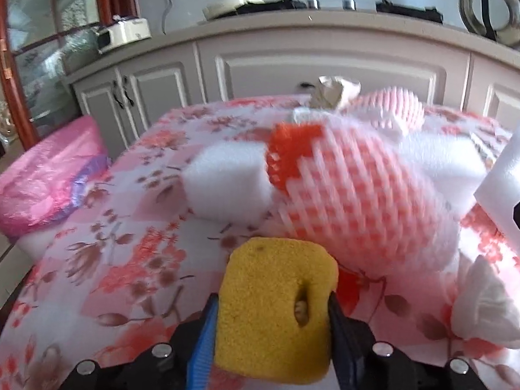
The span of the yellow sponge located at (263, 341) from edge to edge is 4.7 cm.
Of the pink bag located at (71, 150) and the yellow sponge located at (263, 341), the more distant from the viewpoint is the pink bag.
